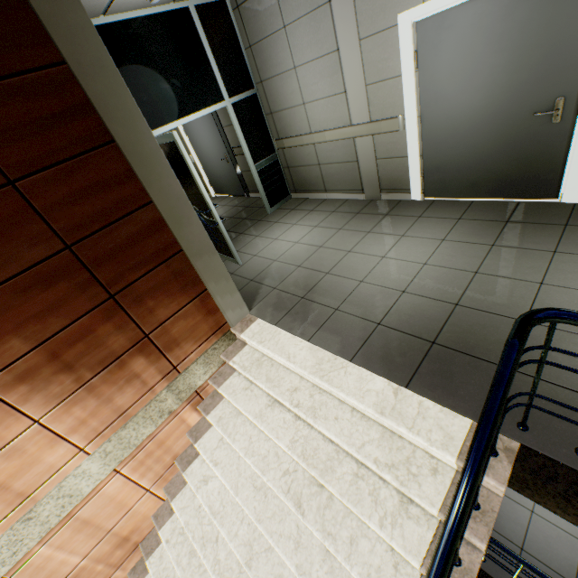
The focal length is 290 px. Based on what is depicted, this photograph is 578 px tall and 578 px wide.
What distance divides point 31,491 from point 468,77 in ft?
18.8

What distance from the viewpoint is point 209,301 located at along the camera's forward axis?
314 cm

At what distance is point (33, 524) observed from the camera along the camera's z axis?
2.42 meters

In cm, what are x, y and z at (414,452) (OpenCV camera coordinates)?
(86, 112, 199)

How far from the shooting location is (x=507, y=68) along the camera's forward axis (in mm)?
2902

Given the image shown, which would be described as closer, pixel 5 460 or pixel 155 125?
pixel 5 460

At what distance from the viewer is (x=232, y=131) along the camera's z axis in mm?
6219

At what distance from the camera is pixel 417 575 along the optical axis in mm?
1785

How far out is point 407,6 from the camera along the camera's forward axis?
10.3 ft

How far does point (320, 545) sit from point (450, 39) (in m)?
4.87

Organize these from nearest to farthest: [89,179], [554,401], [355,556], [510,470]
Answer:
[554,401] → [510,470] → [355,556] → [89,179]

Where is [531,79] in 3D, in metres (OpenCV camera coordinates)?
(2.38, -2.06, 2.84)

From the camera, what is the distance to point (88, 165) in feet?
7.07

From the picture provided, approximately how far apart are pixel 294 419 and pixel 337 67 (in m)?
4.50

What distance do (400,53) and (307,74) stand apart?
146 centimetres

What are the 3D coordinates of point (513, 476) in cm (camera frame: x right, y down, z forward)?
(131, 110, 169)

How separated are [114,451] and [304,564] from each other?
1.95 meters

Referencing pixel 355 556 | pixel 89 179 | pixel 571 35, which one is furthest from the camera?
pixel 571 35

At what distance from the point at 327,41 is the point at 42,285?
14.4ft

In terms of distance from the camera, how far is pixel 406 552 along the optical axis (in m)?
1.75

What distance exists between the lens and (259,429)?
9.44ft

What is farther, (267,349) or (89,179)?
(267,349)

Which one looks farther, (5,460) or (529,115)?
(529,115)
